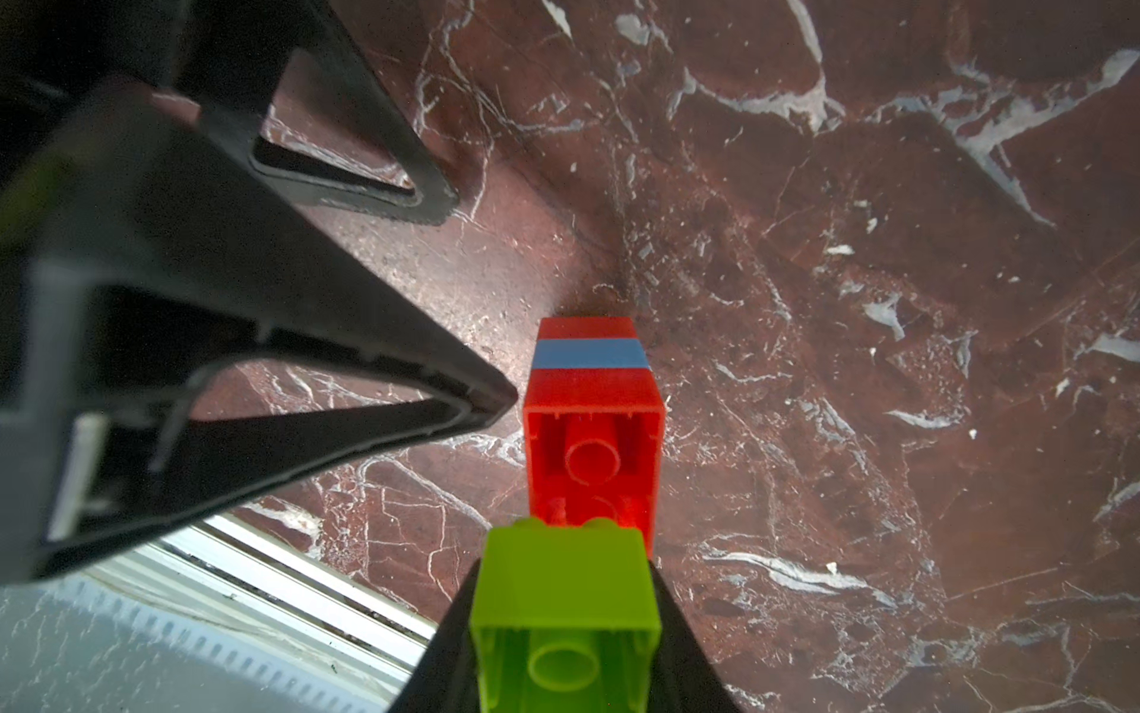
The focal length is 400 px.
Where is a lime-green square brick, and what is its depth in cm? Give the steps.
Pixel: (564, 610)
Opposite edges: (471, 615), (658, 615)
Apparent span = 658 - 471 = 187 px
Real span ≈ 3.2 cm
Distance from the camera = focal length * real span / apparent span = 400 * 3.2 / 187 = 6.8 cm
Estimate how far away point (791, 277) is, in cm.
17.7
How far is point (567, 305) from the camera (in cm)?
18.4
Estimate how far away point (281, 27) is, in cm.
10.2
